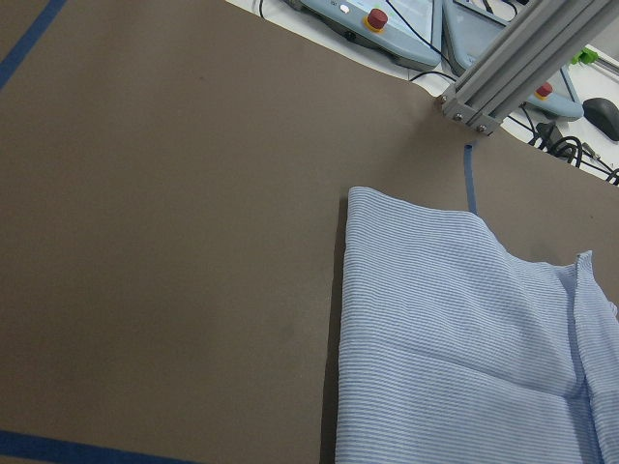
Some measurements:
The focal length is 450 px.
- The spot at pixel <342, 440> closer than the spot at pixel <514, 68>? (Y/N)
- Y
- The spot at pixel <177, 230> closer than the spot at pixel <92, 386>? (Y/N)
- N
- What's the z-distance of the spot at pixel <93, 40> from the camera?
- around 35 cm
- Using depth, how far is the spot at pixel <514, 68> from the spot at pixel <474, 244>?
- around 19 cm
- How much is the distance from the spot at pixel <93, 40> to the spot at pixel <92, 386>?
- around 26 cm
- Along the viewing direction, how far away is the spot at pixel <474, 244>?
- around 38 cm
